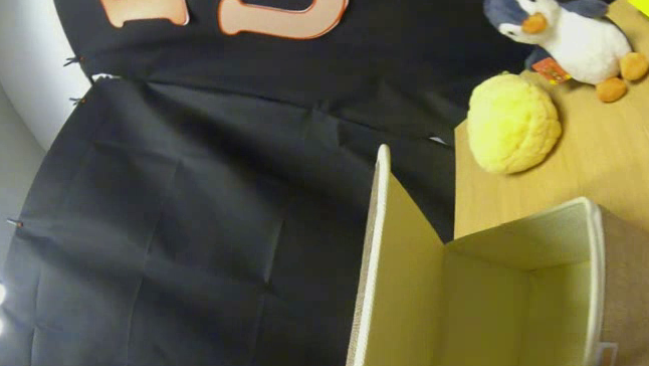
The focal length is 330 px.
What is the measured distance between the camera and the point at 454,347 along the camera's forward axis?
282 mm

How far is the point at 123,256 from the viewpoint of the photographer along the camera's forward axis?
82.4 centimetres

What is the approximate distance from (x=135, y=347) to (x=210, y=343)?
0.237 meters

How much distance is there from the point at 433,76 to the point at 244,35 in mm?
506

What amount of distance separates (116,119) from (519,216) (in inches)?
49.15

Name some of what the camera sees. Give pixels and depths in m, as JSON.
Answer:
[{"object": "plush penguin", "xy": [569, 38], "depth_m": 0.288}, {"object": "storage box", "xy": [579, 340], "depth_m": 0.242}, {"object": "yellow ball", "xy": [511, 122], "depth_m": 0.397}]

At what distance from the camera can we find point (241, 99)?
3.347 feet

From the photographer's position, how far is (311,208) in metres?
0.970

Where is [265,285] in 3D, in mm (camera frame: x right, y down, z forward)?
(-166, 315, 857)

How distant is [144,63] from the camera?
949mm

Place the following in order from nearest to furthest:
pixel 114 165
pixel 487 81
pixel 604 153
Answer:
1. pixel 604 153
2. pixel 487 81
3. pixel 114 165

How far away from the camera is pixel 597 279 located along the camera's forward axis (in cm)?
14.2

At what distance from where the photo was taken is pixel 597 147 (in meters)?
0.330

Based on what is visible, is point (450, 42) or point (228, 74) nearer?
point (450, 42)

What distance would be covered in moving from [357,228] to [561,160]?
25.81 inches

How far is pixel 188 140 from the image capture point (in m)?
0.988

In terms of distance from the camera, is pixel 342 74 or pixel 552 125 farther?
pixel 342 74

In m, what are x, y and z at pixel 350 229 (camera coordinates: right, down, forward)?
(0.075, 0.157, 0.962)
